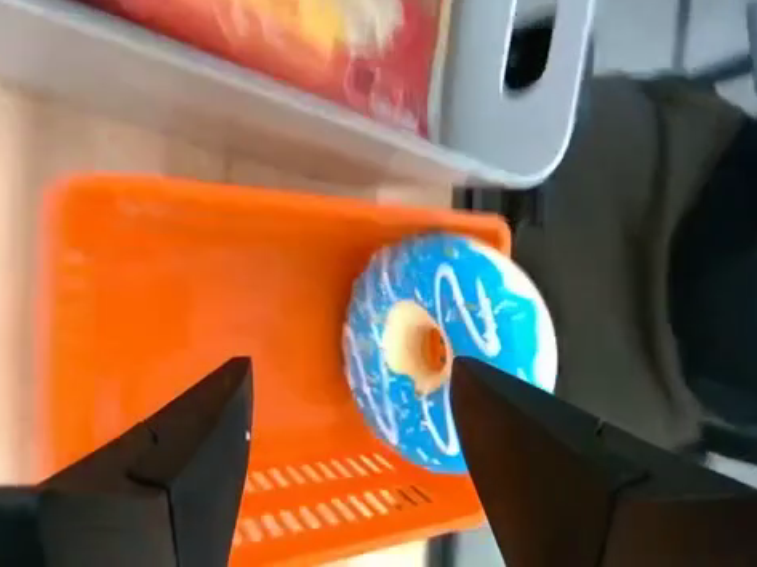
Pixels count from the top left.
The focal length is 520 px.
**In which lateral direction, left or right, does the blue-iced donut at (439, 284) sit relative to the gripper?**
Right

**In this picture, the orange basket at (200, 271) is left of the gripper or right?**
Left

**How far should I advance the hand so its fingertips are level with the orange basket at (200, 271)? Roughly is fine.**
0.09 metres

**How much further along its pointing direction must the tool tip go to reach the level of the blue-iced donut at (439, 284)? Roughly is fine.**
0.06 metres

